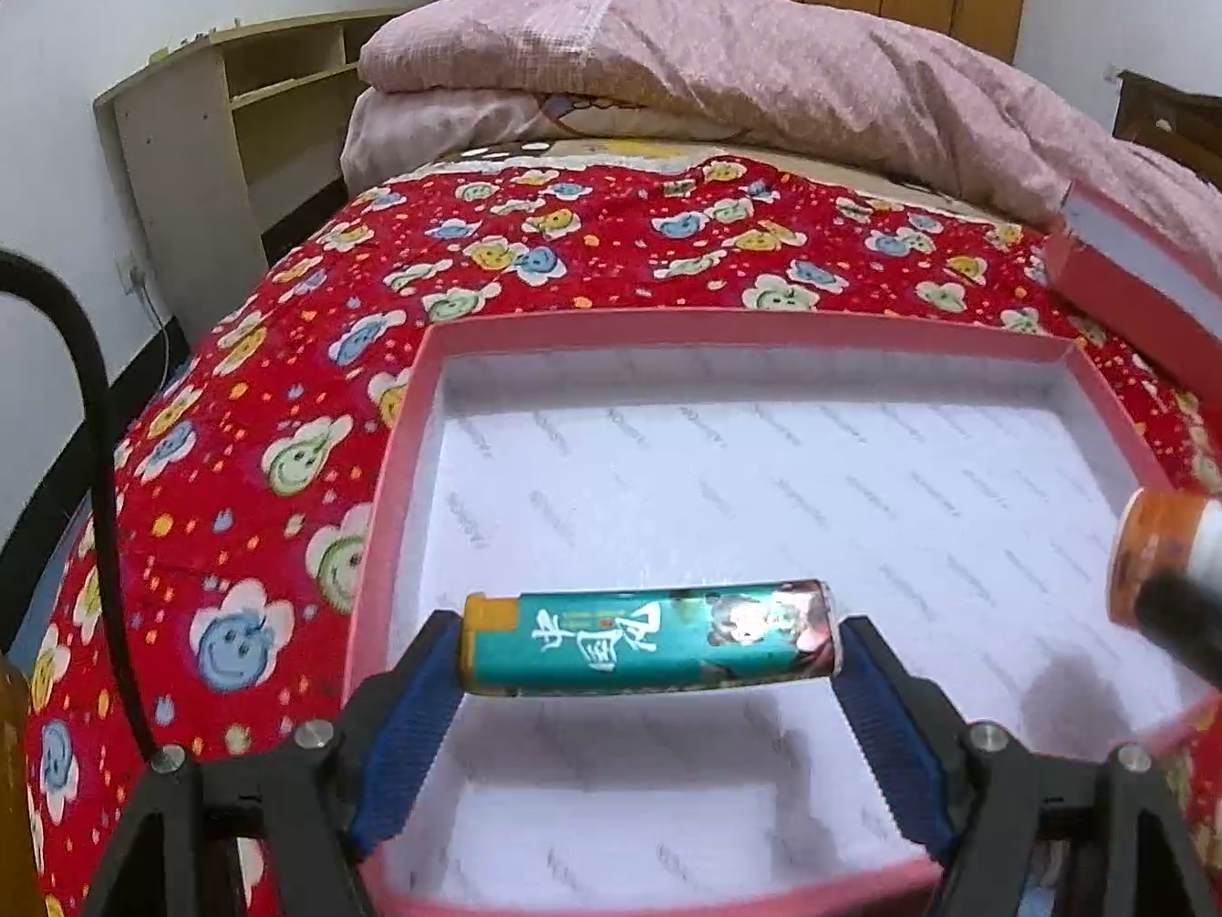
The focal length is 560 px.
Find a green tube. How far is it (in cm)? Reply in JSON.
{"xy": [643, 639], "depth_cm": 10.9}
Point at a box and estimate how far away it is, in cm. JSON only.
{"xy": [414, 432], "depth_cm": 15.9}
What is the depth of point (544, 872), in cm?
10.8
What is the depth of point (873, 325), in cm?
19.3
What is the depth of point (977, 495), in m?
0.183
